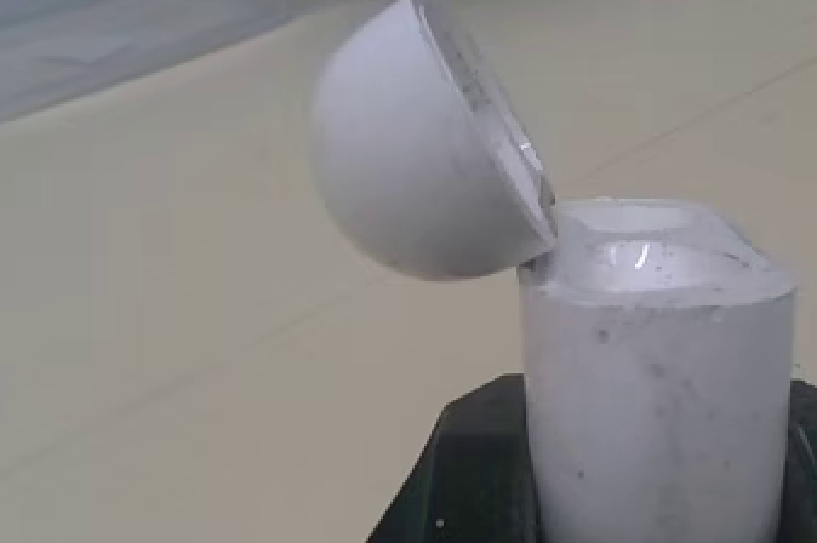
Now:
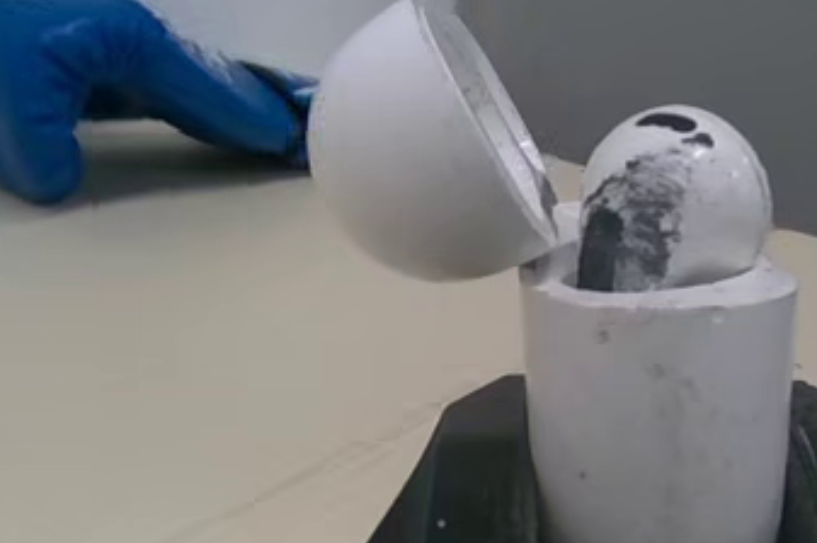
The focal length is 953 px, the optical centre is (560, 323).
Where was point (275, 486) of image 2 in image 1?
[636, 154]
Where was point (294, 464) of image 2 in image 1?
[649, 139]
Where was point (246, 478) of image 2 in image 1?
[611, 151]
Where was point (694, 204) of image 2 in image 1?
moved
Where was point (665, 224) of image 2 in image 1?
moved
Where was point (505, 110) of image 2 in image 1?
on the gripper
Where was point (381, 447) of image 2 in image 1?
[720, 125]
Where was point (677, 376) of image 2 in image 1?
moved
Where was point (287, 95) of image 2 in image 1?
out of view
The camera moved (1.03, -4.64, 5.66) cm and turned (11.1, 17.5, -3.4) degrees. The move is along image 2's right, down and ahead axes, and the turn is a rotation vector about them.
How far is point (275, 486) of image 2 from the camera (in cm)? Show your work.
Same point in image 1: (636, 154)
Lens distortion: small
Corrected for the turn = (636, 154) rotated by (-11.1, -17.5, 3.4) degrees = (346, 336)
Disparity in y = 336 - 486 = -150 px
Pixels from centre = 336 - 323 = 13 px
Depth = (focal length * move down - pixels from centre * move ahead) / disparity = (953 * (-4.64) - 13 * 5.66) / (-150) = (-4421.92 - 73.58) / (-150) = -4495.5 / (-150) = 30.0 cm
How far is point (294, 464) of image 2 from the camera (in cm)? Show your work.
Same point in image 1: (649, 139)
Lens distortion: small
Corrected for the turn = (649, 139) rotated by (-11.1, -17.5, 3.4) degrees = (360, 322)
Disparity in y = 322 - 464 = -142 px
Pixels from centre = 322 - 323 = -1 px
Depth = (focal length * move down - pixels from centre * move ahead) / disparity = (953 * (-4.64) - (-1) * 5.66) / (-142) = (-4421.92 - (-5.66)) / (-142) = -4416.26 / (-142) = 31.1 cm
